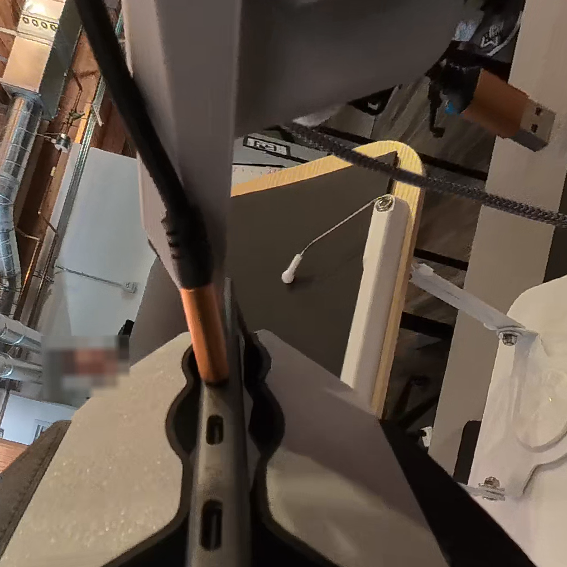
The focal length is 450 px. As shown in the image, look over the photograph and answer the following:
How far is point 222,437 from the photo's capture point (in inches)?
3.19

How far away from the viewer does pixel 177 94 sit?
7.6 cm

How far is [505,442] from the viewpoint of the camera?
39.2 cm

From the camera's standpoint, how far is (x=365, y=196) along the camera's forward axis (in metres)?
0.374

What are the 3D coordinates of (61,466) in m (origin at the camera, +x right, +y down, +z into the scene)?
(-0.041, 0.033, 0.072)

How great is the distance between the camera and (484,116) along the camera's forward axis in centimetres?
51.7

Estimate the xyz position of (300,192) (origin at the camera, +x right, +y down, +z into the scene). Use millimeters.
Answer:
(10, -71, 422)

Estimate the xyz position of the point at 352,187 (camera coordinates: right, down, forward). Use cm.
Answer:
(4.9, -6.7, 38.5)

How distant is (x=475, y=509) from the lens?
72 millimetres

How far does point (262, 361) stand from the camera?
0.111 metres

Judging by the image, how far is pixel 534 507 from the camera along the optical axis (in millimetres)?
336

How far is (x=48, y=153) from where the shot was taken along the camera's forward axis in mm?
4203

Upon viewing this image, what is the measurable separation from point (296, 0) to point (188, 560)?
86 mm
